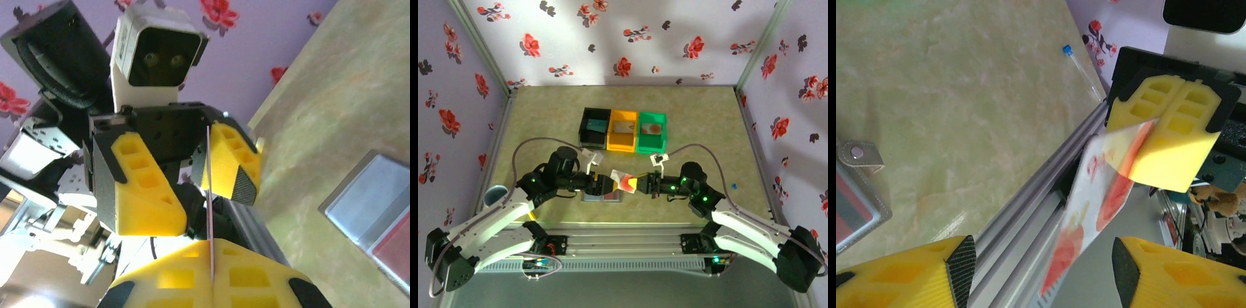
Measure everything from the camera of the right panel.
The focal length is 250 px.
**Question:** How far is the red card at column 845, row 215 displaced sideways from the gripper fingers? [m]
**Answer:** 0.161m to the left

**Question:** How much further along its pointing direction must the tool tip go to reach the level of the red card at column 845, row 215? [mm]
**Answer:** 80mm

